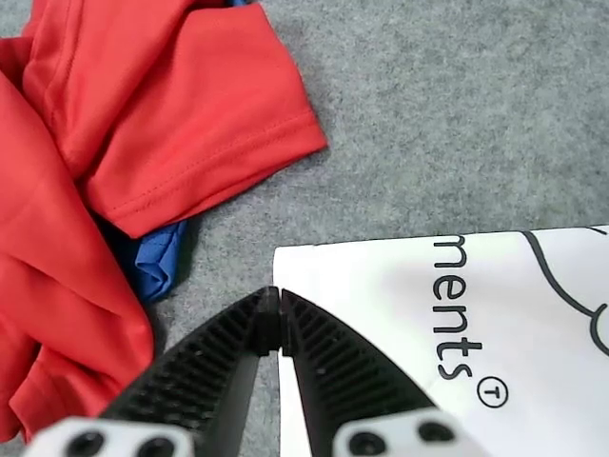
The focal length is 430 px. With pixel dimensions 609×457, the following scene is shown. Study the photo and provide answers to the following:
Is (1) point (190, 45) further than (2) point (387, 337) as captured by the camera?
Yes

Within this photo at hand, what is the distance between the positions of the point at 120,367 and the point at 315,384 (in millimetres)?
135

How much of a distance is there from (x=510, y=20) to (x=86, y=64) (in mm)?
196

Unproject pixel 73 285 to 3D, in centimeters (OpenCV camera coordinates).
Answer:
(-9.3, 2.6, 18.4)

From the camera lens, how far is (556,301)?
0.570 feet

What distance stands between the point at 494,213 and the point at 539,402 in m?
0.077

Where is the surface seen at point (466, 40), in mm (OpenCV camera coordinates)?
(81, -86, 204)

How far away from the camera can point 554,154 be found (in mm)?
187

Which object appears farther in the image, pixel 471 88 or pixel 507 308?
pixel 471 88

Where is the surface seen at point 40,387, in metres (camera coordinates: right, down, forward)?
(-0.107, 0.069, 0.183)

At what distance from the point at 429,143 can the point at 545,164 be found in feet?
0.160

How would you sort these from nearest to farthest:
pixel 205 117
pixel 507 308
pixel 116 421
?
pixel 116 421, pixel 507 308, pixel 205 117

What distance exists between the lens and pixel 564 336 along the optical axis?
171 millimetres

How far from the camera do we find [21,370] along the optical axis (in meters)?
0.191

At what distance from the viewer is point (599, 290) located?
0.563 ft

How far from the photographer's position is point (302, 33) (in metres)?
0.223

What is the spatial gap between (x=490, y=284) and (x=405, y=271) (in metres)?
0.034

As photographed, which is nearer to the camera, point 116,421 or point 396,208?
point 116,421

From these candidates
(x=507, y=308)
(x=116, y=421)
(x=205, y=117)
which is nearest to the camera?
(x=116, y=421)

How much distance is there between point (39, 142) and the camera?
0.183 meters

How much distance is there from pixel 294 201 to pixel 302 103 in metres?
0.045

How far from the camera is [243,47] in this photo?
19.8 centimetres

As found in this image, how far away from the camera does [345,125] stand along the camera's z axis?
208mm
